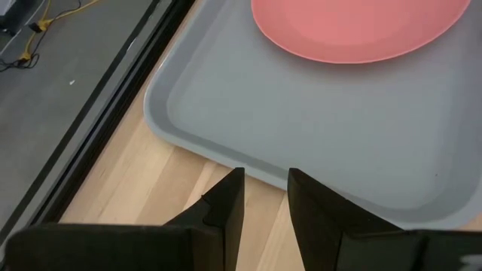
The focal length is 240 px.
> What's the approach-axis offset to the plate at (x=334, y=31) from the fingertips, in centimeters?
23.5 centimeters
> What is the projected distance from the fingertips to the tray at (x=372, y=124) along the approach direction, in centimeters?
14.9 centimeters
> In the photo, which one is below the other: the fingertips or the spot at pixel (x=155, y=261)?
the spot at pixel (x=155, y=261)
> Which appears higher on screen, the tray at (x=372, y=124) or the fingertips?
the tray at (x=372, y=124)
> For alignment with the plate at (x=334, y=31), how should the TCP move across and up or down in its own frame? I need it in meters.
right 0.103 meters, then up 0.078 meters
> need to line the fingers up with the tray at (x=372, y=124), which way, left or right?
right
